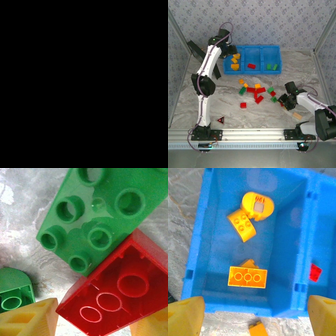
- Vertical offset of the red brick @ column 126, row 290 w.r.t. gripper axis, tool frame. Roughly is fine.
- up: 3 cm
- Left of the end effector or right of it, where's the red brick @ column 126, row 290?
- right
